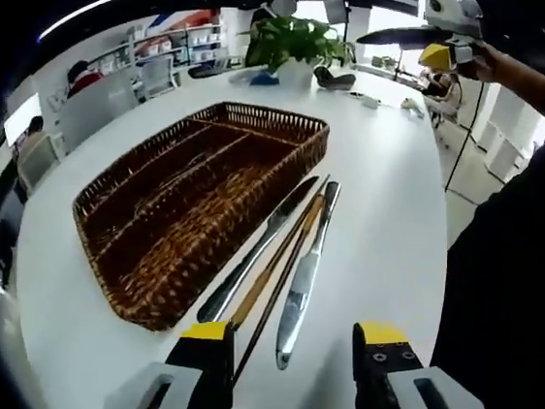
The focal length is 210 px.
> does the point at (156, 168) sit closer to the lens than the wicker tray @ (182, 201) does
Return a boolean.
false
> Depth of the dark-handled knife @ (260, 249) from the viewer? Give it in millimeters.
Its depth is about 196 mm.
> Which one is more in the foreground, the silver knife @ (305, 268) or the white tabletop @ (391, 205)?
Looks like the silver knife.
